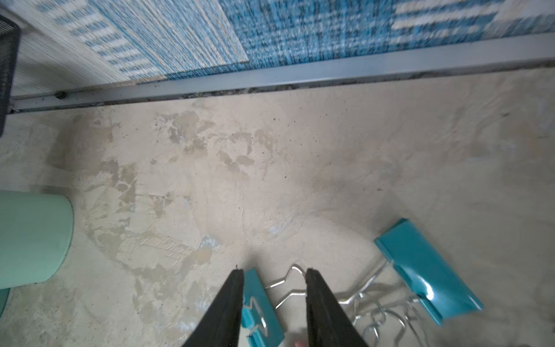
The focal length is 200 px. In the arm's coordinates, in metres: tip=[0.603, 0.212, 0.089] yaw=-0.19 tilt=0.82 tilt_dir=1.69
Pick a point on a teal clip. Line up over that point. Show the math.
Teal clip: pixel (448, 299)
Spot straight below the gripper: (300, 266)
Gap right in the image: about 0.085 m
Gap up in the image: about -0.010 m
Image right, in the arm's axes = (cos(yaw), sin(yaw)) = (cos(-0.19), sin(-0.19)) = (0.982, -0.189)
Image up, in the arm's axes = (-sin(yaw), cos(yaw)) = (0.189, 0.982)
Move = gap right * image right + gap up * image up = 0.085 * (0.982, -0.189) + (-0.010) * (0.189, 0.982) = (0.082, -0.026) m
New position = tip + move = (0.603, 0.212) + (0.082, -0.026) = (0.685, 0.186) m
Length of the move = sqrt(0.082^2 + (-0.026)^2) = 0.086 m
Lined up already (within 0.02 m)? 0.086 >= 0.02, so no
